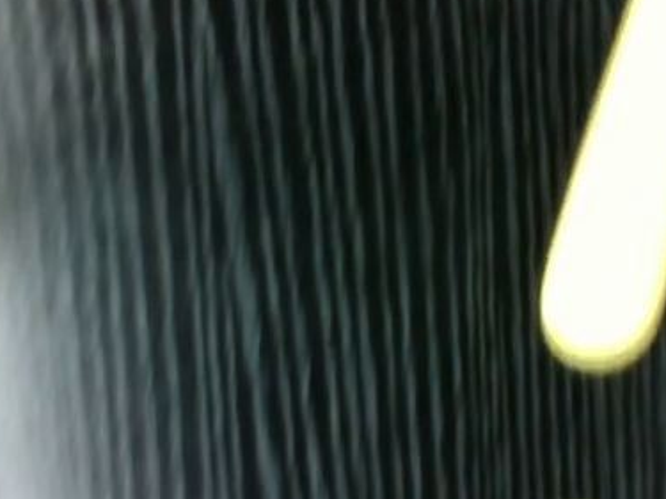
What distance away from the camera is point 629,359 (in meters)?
0.208

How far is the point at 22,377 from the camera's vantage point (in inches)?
8.19

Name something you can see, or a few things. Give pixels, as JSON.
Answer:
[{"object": "yellow handle", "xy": [656, 148]}]

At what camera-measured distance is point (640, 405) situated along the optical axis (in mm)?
210

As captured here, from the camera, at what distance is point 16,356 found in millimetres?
207

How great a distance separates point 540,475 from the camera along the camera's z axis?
21.3 centimetres

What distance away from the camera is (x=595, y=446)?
0.212 metres

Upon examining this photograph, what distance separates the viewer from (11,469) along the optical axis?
0.211 meters
